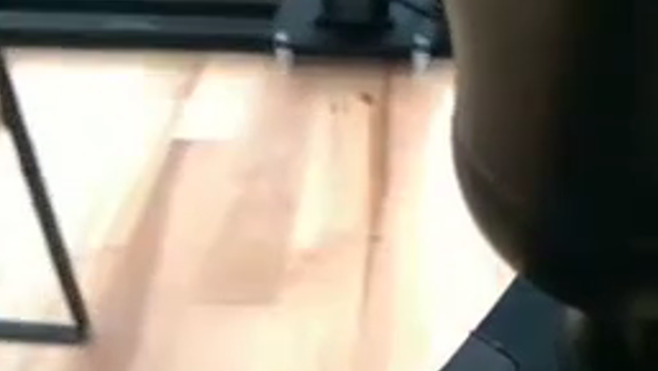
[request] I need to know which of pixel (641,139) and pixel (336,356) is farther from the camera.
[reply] pixel (336,356)
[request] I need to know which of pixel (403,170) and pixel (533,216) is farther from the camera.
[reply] pixel (403,170)
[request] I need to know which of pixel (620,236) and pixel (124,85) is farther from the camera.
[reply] pixel (124,85)
